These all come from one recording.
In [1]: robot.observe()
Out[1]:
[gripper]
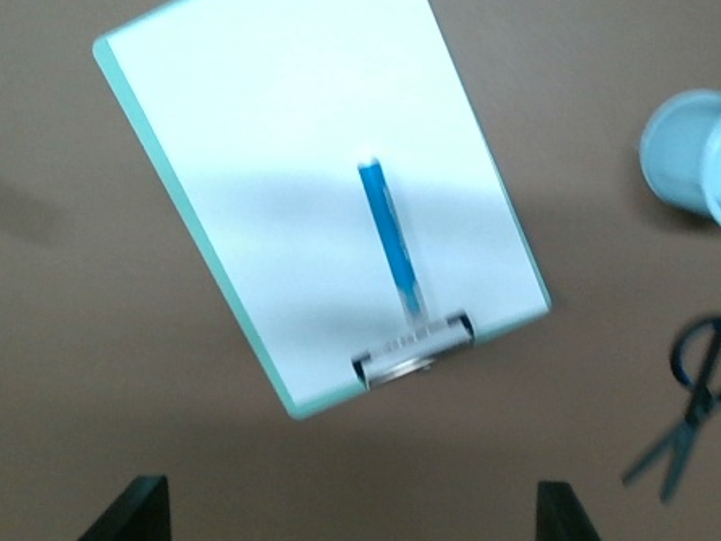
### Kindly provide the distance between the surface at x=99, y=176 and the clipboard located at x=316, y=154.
15.7 cm.

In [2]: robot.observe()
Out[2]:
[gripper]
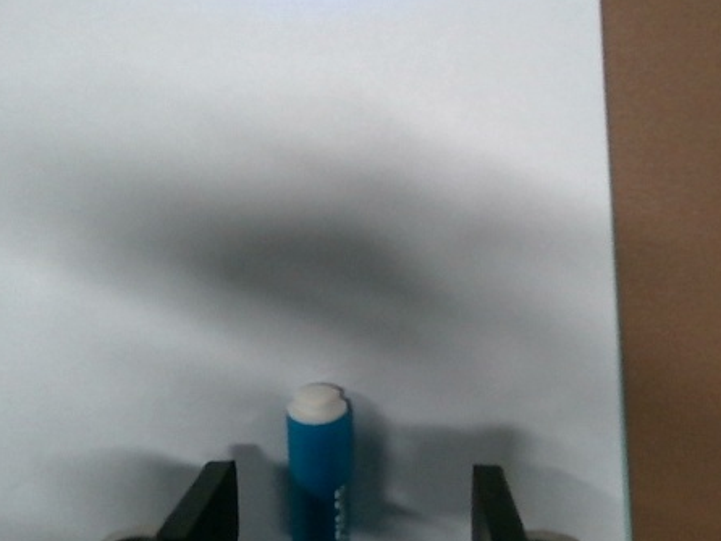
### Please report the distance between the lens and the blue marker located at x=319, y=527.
15.8 cm.

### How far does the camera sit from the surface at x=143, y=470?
17.1 cm.

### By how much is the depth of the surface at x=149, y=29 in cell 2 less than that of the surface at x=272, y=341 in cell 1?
33.1 cm.

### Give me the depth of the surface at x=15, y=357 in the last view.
16.6 cm.

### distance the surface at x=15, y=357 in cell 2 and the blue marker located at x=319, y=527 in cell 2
8.9 cm.

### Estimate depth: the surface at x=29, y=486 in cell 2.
17.2 cm.

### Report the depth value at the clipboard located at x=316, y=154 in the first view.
44.7 cm.

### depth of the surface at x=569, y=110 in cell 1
43.3 cm.

